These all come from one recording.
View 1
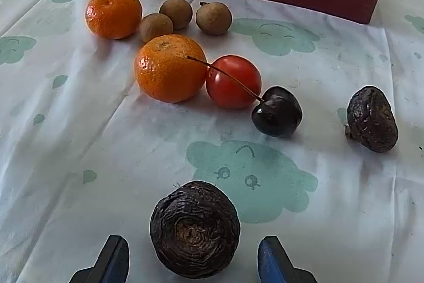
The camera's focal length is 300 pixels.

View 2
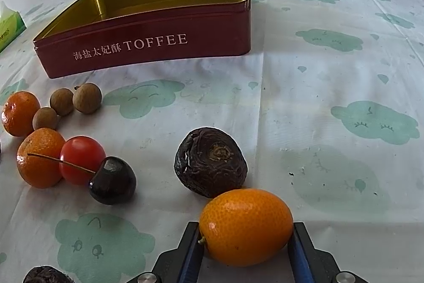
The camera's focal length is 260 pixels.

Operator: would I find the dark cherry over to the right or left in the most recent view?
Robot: Left
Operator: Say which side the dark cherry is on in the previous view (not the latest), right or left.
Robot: Right
